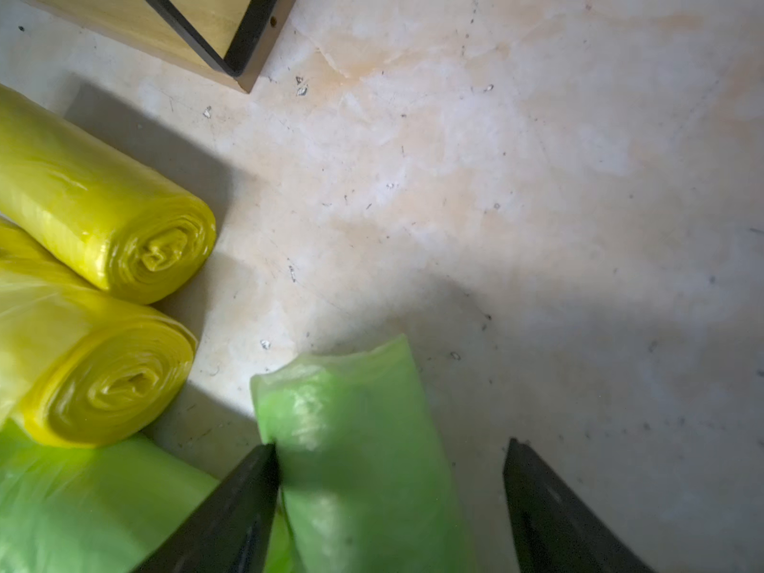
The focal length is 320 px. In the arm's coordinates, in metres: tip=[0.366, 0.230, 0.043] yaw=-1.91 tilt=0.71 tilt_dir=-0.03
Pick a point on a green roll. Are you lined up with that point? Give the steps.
Green roll: at (355, 496)
Going straight down, the gripper lands at: (384, 461)
Error right in the picture ≈ -0.004 m
Error up in the picture ≈ -0.004 m
Picture right, in the arm's axes = (cos(yaw), sin(yaw)) = (cos(-1.91), sin(-1.91)) = (-0.333, -0.943)
Picture up, in the arm's axes = (-sin(yaw), cos(yaw)) = (0.943, -0.333)
Move = error right × picture right + error up × picture up = -0.004 × (-0.333, -0.943) + (-0.004) × (0.943, -0.333) = (-0.002, 0.005) m
Goal = tip + move = (0.366, 0.230) + (-0.002, 0.005) = (0.364, 0.235) m
Length of the move = √((-0.002)² + 0.005²) = 0.005 m
Lined up (within 0.02 m)? 0.005 < 0.02, so yes
